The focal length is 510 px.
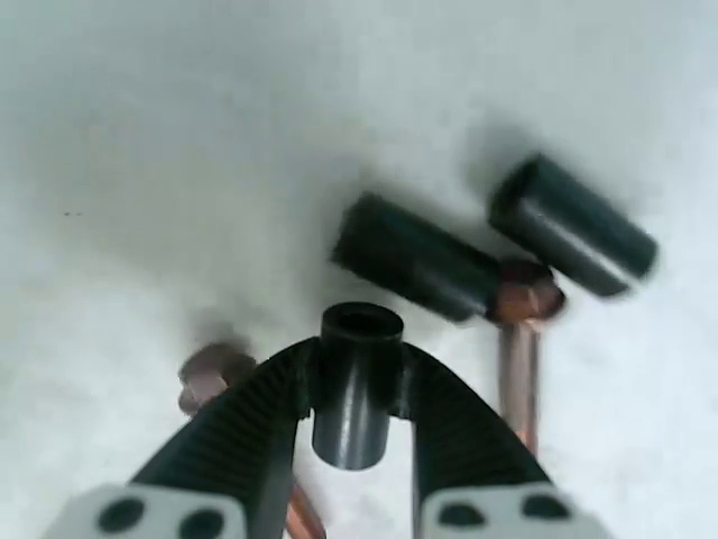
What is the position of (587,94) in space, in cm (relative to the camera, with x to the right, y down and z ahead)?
(5.7, -4.1, 12.6)

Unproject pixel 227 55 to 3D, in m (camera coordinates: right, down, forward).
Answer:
(-0.029, -0.047, 0.116)

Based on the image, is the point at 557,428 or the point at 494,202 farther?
the point at 557,428

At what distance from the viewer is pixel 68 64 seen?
0.375ft

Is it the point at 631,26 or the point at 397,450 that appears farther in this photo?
the point at 397,450

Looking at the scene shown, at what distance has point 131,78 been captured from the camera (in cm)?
11.6

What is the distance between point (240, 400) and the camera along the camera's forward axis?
0.105 meters

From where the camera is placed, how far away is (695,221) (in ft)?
0.464

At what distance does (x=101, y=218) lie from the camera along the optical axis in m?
0.127

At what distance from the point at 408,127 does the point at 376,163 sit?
0.038 feet

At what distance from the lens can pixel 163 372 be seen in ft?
0.484

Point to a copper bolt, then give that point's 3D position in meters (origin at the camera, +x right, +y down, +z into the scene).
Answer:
[522, 336], at (0.047, 0.021, 0.144)

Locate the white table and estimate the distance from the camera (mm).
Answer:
(134,135), 121 mm

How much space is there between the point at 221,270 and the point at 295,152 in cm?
3.7

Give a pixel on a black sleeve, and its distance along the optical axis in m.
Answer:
(357, 410), 0.118 m

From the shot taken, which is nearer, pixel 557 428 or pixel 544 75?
pixel 544 75

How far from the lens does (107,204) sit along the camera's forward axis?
0.415 ft

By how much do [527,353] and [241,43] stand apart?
111 mm

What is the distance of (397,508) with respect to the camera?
6.89 inches

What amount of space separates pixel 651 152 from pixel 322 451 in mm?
113
